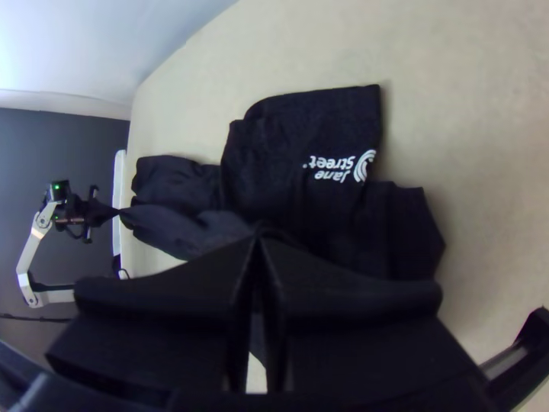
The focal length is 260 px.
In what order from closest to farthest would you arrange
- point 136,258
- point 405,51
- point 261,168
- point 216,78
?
point 405,51
point 261,168
point 216,78
point 136,258

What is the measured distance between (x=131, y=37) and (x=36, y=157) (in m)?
1.427

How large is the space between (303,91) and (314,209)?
0.107 m

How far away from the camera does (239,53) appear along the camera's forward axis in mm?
288

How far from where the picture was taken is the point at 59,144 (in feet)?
4.212

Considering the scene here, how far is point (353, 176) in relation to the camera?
6.38 inches

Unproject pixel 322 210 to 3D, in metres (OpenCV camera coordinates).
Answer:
(0.032, 0.003, 0.174)

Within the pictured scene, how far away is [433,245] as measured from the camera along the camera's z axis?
129mm

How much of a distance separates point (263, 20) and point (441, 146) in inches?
9.61

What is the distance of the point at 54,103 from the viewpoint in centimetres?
100.5

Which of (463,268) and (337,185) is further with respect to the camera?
(337,185)

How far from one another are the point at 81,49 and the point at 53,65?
214mm

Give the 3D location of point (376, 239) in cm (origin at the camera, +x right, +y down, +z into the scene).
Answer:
(6.0, 2.1, 14.7)

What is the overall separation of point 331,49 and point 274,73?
0.239 feet

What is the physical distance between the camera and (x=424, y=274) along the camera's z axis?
0.132 meters

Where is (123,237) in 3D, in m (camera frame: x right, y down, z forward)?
(-0.562, 0.134, 0.868)

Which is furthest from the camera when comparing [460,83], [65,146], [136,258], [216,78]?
[65,146]

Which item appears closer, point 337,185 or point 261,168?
point 337,185

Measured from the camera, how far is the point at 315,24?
0.195 meters

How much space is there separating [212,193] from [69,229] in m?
0.573

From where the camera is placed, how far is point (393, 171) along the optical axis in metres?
0.157

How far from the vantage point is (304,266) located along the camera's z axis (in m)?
0.068
